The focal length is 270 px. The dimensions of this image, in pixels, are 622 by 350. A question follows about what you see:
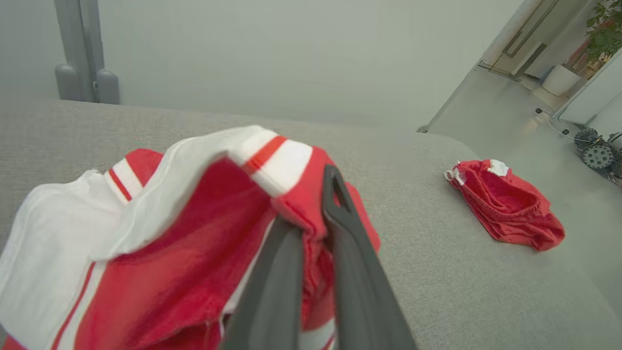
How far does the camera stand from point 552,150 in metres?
2.16

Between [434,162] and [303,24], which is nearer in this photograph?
[434,162]

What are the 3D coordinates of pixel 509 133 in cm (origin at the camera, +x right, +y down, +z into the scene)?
(162.1, -33.7, 212.8)

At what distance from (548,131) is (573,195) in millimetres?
1158

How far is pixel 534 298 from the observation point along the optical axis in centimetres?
34.0

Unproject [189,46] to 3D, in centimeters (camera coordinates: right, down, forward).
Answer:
(-24.6, -26.0, 51.4)

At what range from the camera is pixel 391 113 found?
2.670 feet

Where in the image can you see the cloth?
(178, 233)

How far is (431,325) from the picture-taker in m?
0.26

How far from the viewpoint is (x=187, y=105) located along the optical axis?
1.994ft

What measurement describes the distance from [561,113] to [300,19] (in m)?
3.43

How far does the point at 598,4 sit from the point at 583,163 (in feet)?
7.86

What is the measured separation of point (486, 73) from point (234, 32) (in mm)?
3770

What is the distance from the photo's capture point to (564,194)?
164.6cm

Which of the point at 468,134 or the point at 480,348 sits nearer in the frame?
the point at 480,348

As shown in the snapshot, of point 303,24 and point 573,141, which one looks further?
point 573,141

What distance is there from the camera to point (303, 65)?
24.15 inches

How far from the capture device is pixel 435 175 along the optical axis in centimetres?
44.3
